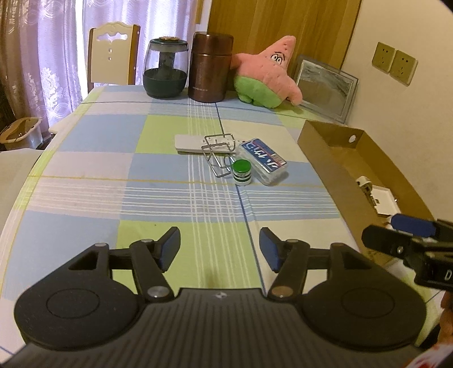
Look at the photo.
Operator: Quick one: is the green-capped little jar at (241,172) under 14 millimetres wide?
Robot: no
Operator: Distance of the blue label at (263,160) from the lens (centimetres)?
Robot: 35 centimetres
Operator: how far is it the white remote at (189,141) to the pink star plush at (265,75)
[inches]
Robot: 12 inches
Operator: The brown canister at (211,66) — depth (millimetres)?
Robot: 491 millimetres
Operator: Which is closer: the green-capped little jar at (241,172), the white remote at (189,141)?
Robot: the green-capped little jar
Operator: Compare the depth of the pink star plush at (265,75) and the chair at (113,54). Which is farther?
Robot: the chair
